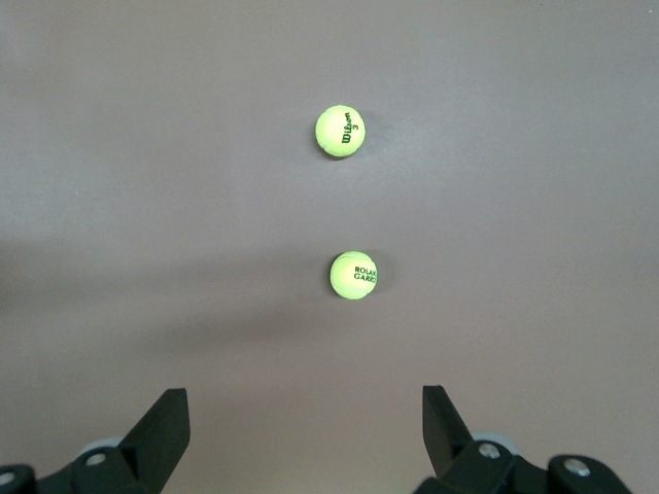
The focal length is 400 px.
Measured from the camera, the point at (x=603, y=394) is 64.7 cm away.
The segment joining the point at (x=44, y=307) and the point at (x=288, y=262) has a length of 38.4 cm.
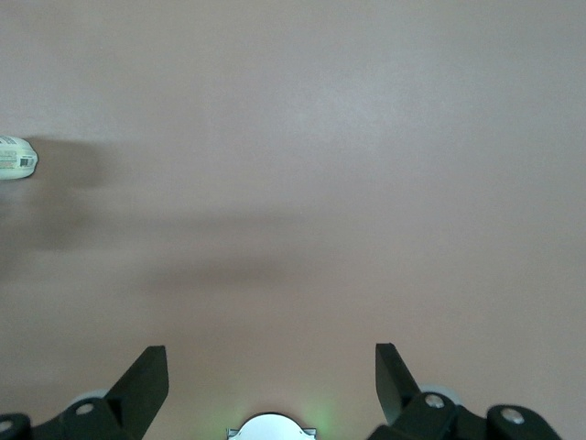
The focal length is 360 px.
Measured from the camera, the point at (x=460, y=94) is 60.5 cm away.
The segment joining the point at (x=460, y=147) and the point at (x=311, y=369) has a length of 50.9 cm.
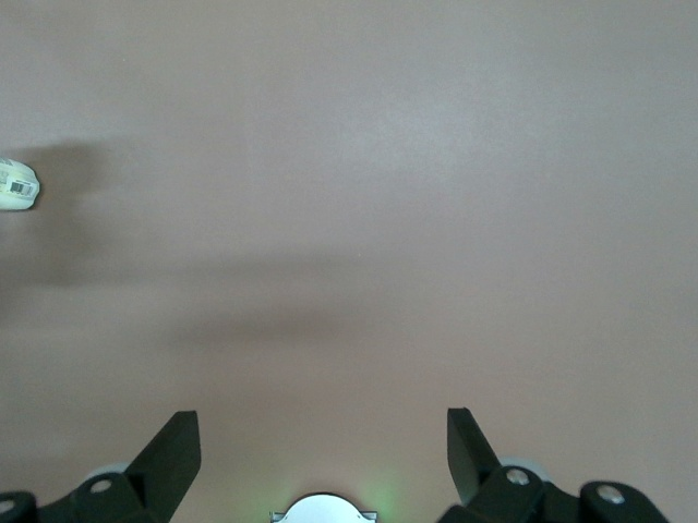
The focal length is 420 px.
Measured from the camera, the point at (x=362, y=259) is 65.2 cm away.
The segment joining the point at (x=329, y=423) and the point at (x=231, y=31) has a length of 62.3 cm.
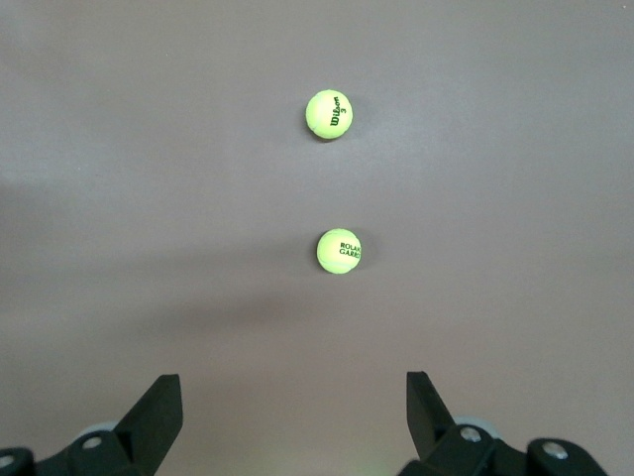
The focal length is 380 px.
Measured from the camera, the point at (x=494, y=279) is 63.7 cm away.
The segment joining the point at (x=500, y=349) and the point at (x=84, y=243) has a length of 71.7 cm.
